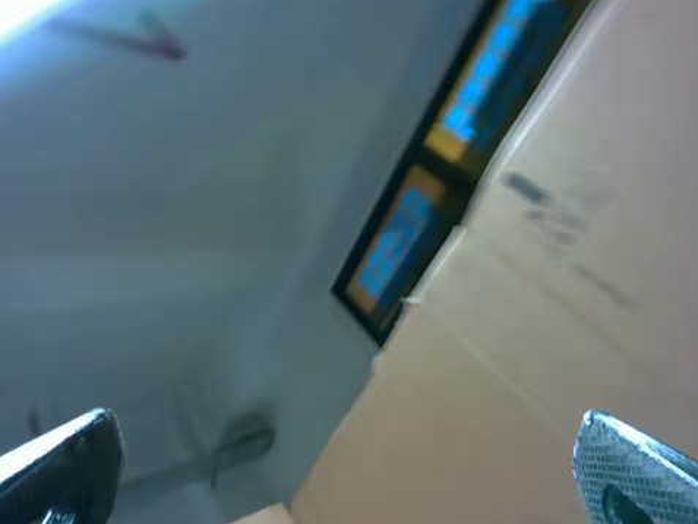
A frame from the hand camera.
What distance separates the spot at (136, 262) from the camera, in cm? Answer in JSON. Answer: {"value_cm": 163.5}
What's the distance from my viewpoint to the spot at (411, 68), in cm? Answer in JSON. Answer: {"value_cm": 176.6}
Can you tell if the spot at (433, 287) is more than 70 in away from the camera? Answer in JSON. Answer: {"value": false}
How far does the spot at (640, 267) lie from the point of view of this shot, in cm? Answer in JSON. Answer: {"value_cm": 57.1}
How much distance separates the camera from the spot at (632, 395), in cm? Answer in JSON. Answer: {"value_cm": 58.5}
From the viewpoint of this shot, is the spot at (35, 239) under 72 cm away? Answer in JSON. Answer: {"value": false}
